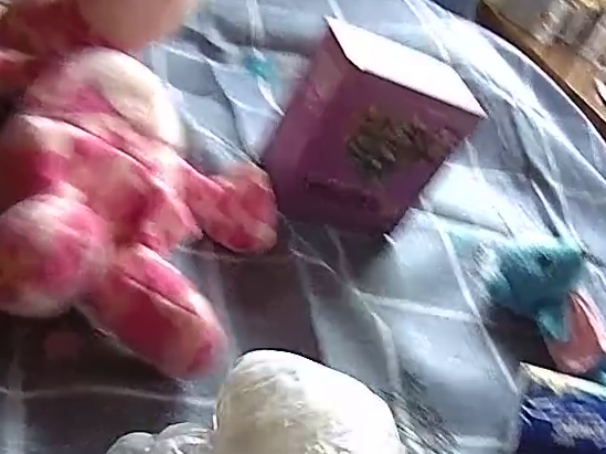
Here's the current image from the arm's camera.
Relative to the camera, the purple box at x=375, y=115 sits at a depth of 39.1 cm.
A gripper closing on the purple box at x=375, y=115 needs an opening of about 10.6 cm.
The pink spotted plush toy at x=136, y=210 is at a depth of 28.7 cm.
